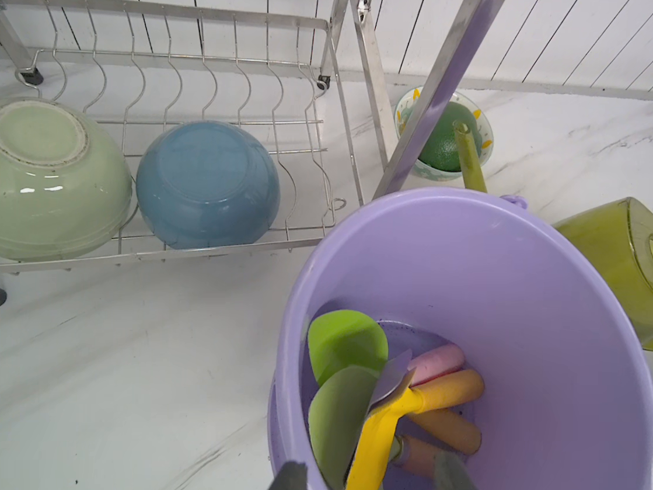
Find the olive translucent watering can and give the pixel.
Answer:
(626,256)

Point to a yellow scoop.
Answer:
(374, 456)

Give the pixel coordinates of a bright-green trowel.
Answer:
(344, 342)

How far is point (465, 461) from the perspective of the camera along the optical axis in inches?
8.58

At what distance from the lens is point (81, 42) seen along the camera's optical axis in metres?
0.423

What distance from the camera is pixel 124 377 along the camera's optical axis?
0.329 metres

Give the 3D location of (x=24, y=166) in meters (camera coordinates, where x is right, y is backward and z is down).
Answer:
(-0.183, -0.257, -0.045)

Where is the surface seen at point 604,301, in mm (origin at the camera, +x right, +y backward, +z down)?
(134, -179, 26)

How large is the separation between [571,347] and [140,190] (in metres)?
0.304

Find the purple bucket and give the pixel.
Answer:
(534,324)

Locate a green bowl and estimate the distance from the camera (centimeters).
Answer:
(32,178), 25.9 centimeters

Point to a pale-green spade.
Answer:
(338, 426)

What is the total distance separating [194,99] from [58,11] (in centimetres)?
12.9

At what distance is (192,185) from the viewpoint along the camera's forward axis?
30.4cm

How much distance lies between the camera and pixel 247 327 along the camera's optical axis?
0.359m

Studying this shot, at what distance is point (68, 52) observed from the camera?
0.432 m

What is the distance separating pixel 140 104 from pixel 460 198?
375mm

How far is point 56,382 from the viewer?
320 millimetres

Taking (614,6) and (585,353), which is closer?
(585,353)

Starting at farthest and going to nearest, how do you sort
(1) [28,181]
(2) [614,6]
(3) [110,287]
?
(2) [614,6] > (3) [110,287] > (1) [28,181]

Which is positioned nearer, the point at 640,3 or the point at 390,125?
the point at 390,125

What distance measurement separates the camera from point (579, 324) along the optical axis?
0.188 metres

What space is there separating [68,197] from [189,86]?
0.224 m
